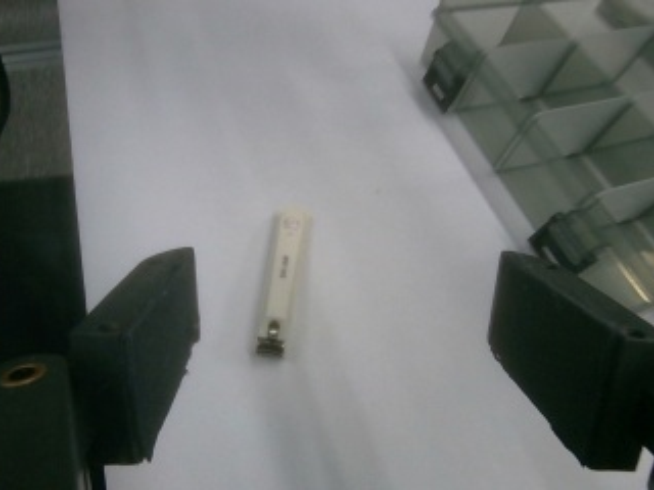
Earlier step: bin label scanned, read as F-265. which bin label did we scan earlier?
F-265

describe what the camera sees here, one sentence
Two dark gripper fingers frame a small cream nail clipper lying on a white surface, with a transparent compartment box at the upper right.

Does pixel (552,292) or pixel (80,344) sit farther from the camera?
pixel (552,292)

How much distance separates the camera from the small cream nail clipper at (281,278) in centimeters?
19 cm

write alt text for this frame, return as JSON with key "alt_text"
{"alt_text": "Cream nail clipper on a white surface between two dark gripper fingers, with a clear divided box at the upper right"}

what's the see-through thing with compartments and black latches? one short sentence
It's a clear plastic organizer box with dividers.

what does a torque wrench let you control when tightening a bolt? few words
The tightening torque applied

